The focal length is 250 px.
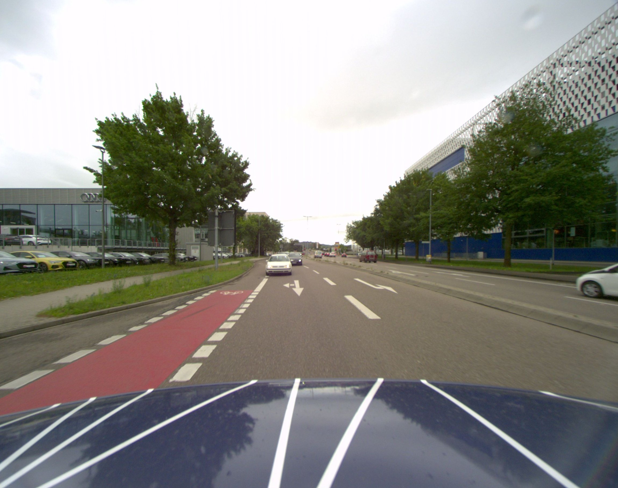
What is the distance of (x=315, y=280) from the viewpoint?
13876mm

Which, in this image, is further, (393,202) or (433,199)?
(393,202)

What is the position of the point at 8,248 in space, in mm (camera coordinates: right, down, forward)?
(-30624, 419, 23473)

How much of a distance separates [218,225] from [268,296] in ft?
36.4

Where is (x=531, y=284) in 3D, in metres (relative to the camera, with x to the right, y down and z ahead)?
(11.85, 2.18, 13.62)

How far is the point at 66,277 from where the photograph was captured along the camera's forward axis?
12245mm

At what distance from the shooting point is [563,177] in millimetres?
21570

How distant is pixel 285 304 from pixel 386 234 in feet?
165

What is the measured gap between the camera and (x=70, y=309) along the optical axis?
20.7 feet

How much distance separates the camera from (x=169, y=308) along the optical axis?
24.6 feet

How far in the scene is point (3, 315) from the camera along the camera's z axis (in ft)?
19.7

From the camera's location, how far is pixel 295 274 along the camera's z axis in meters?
17.4

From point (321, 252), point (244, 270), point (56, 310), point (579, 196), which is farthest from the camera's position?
point (321, 252)

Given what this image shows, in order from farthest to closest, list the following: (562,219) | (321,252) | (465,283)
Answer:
(321,252) → (562,219) → (465,283)

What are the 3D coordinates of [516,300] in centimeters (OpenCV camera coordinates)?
(685, 189, 838)

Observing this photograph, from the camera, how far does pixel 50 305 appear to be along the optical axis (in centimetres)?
722

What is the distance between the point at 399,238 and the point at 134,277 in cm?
4526

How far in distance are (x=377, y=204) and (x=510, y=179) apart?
1191 inches

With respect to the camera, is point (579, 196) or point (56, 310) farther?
point (579, 196)

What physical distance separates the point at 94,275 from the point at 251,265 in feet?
45.2

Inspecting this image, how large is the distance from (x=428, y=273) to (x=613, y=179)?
18678 mm

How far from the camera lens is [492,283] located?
43.6 ft

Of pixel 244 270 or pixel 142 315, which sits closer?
pixel 142 315
